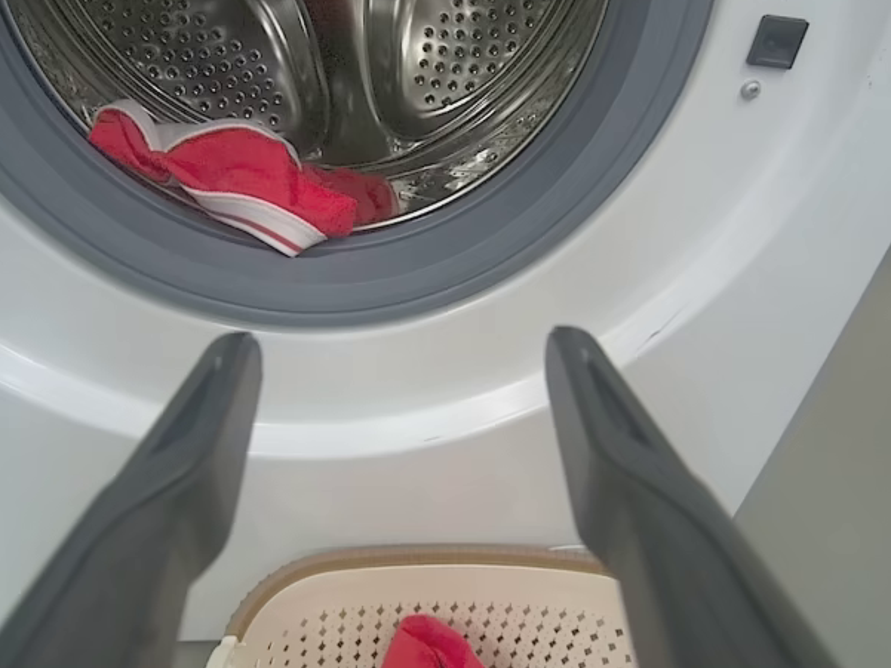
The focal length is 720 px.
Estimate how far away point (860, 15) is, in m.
0.308
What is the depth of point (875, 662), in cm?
58.5
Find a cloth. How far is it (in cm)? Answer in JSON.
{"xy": [298, 203], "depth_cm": 41.4}
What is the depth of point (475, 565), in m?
0.475
